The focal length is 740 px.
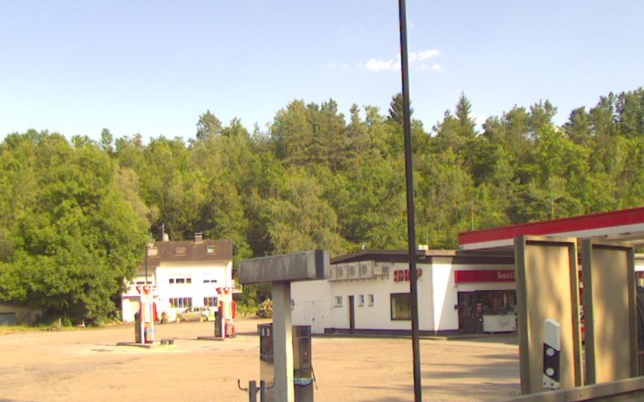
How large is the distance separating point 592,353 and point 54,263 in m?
61.0

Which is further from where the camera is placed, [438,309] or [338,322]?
[338,322]

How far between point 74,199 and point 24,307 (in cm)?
1307

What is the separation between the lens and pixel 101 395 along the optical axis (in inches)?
610

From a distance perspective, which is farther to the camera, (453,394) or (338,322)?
(338,322)

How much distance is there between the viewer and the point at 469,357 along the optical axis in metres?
25.0

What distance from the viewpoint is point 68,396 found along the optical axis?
1547 cm

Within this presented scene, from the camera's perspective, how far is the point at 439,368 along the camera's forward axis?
69.0 feet

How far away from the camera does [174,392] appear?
1591cm

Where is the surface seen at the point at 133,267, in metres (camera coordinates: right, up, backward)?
(-19.63, -6.57, -75.39)

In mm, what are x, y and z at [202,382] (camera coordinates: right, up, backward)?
(-3001, -4364, -18108)

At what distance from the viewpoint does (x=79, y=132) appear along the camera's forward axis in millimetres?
72067

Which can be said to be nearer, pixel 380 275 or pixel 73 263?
pixel 380 275

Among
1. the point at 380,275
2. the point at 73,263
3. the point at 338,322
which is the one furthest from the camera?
the point at 73,263

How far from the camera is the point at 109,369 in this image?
72.3 ft

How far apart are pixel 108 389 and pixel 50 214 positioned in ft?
181

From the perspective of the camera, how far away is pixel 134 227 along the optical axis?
6901 cm

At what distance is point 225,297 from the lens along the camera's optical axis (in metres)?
45.0

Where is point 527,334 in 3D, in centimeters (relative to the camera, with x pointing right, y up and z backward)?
(209, -133, -785)

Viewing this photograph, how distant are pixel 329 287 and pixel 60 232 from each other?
31.0 meters

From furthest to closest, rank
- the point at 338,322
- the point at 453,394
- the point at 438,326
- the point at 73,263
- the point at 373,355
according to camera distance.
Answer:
the point at 73,263 → the point at 338,322 → the point at 438,326 → the point at 373,355 → the point at 453,394

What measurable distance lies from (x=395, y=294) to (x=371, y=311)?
2222 mm

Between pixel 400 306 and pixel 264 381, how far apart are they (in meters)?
31.8
